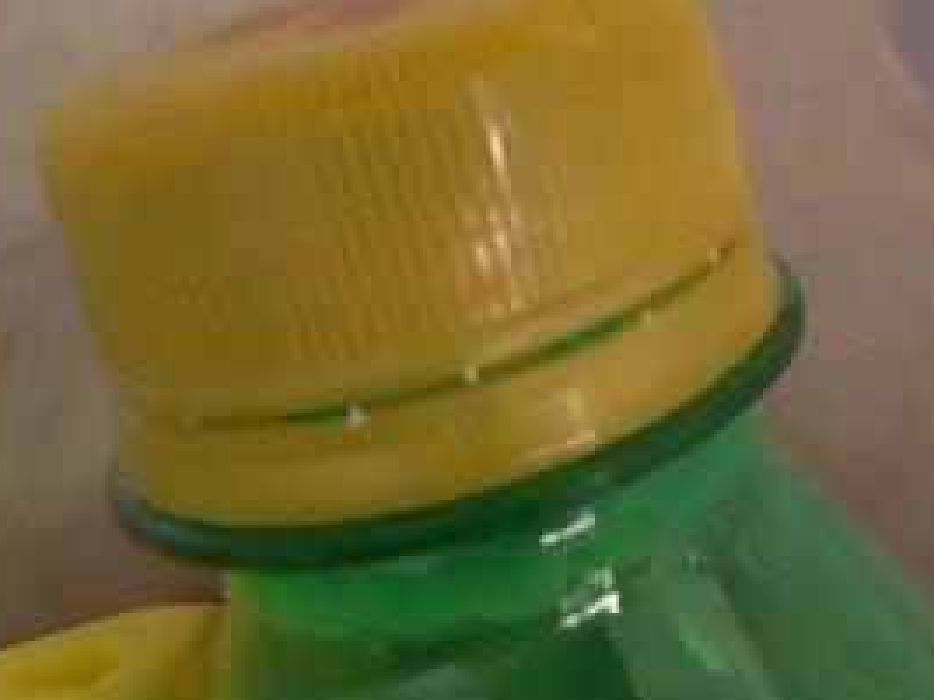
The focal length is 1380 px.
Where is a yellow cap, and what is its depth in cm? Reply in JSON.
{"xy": [407, 236], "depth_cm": 6.9}
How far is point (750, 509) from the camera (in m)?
0.079
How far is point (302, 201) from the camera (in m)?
0.069
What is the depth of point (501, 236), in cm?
7.0
